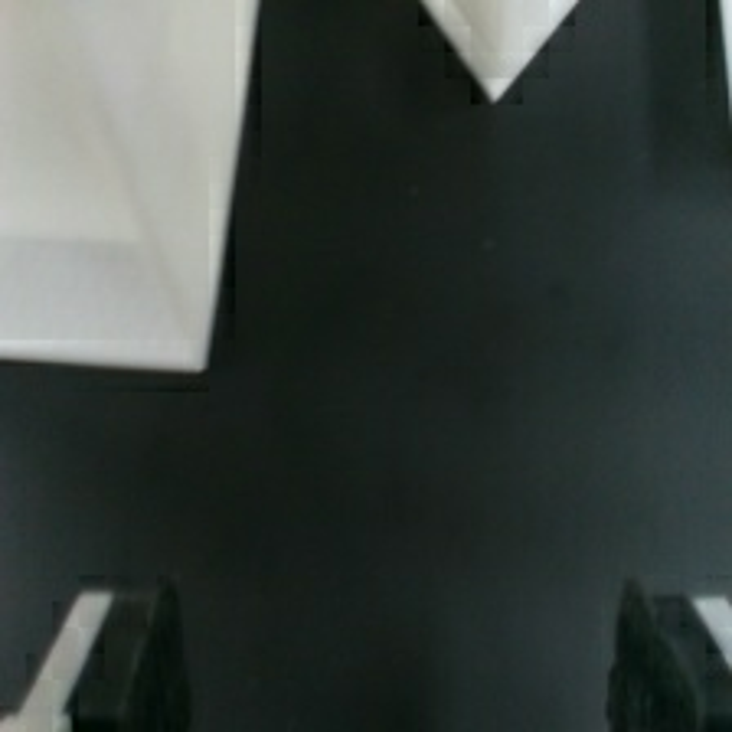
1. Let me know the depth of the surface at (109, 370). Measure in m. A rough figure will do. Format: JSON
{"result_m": 0.17}
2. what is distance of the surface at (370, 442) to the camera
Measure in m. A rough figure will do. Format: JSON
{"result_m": 0.16}
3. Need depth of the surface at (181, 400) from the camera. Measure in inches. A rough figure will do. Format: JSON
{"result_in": 6}
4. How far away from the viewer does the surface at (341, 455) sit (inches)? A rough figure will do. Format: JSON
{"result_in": 6}
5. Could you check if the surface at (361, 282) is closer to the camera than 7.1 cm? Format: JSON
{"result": false}
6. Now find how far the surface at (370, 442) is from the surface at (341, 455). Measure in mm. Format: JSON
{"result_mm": 9}
